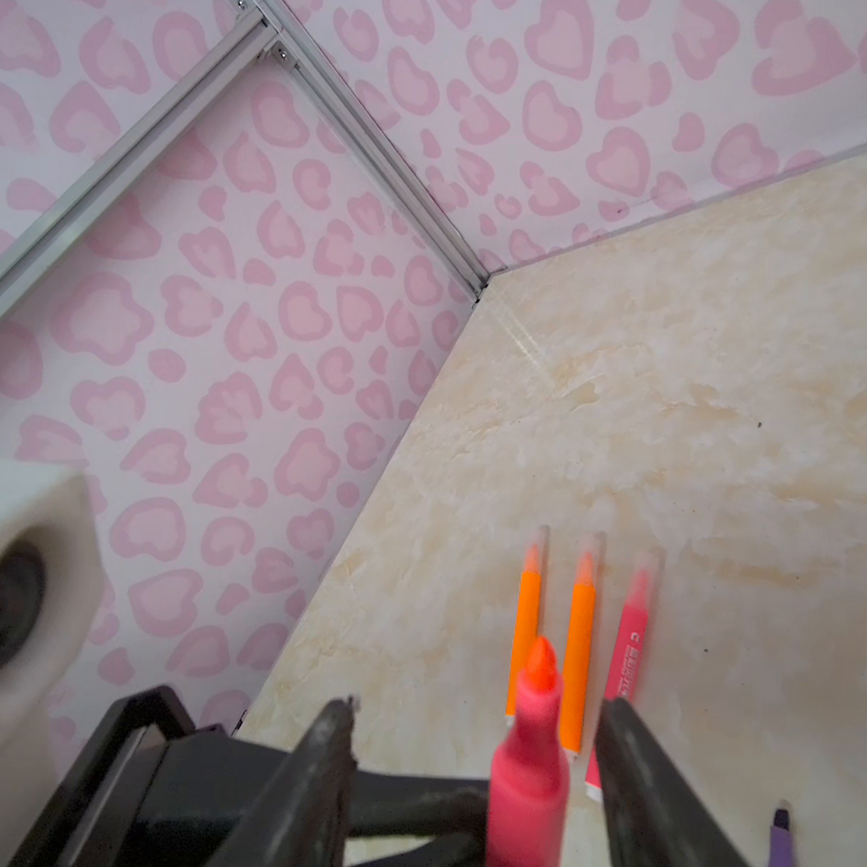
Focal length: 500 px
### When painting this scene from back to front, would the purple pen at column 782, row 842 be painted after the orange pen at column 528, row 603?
yes

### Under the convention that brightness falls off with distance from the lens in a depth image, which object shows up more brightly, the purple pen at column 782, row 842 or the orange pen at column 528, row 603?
the purple pen

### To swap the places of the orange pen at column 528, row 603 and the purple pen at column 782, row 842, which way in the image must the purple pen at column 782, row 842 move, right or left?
left

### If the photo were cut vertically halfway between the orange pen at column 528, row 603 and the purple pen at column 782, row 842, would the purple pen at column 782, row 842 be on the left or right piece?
right

